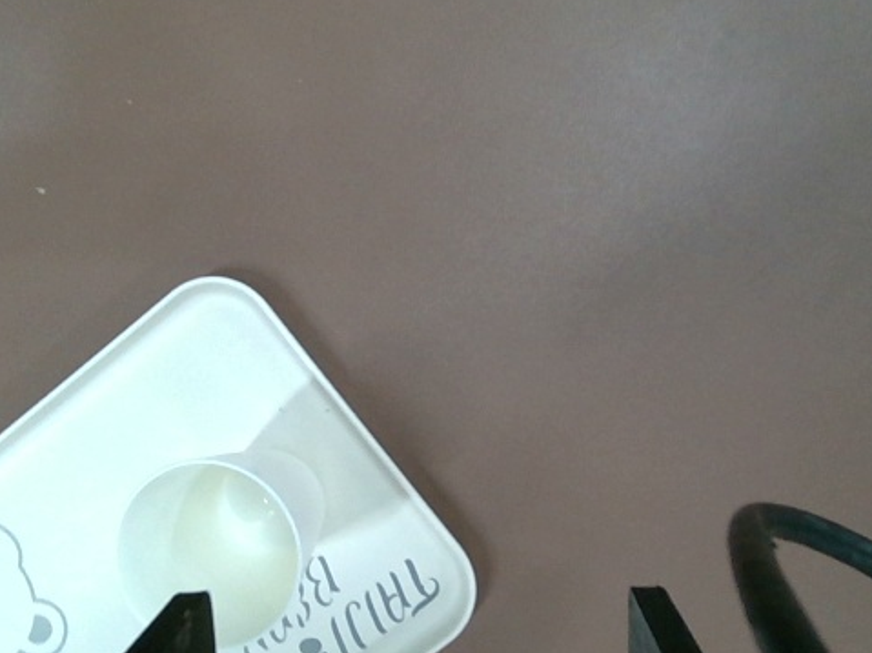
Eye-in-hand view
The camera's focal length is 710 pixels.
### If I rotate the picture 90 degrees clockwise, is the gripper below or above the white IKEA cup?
below

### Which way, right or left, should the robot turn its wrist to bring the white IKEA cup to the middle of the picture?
left

